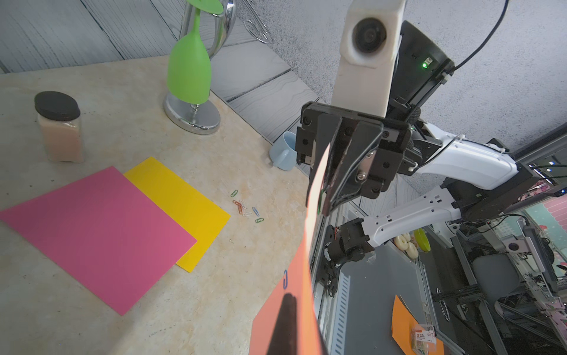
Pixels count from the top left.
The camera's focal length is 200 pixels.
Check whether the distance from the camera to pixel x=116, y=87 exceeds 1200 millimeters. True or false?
False.
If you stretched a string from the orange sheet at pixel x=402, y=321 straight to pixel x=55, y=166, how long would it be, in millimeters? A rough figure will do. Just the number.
910
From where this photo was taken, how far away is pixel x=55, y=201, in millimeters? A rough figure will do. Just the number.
304
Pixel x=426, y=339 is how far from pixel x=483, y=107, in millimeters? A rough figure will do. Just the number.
648
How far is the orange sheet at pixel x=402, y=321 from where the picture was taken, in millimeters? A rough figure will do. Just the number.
630
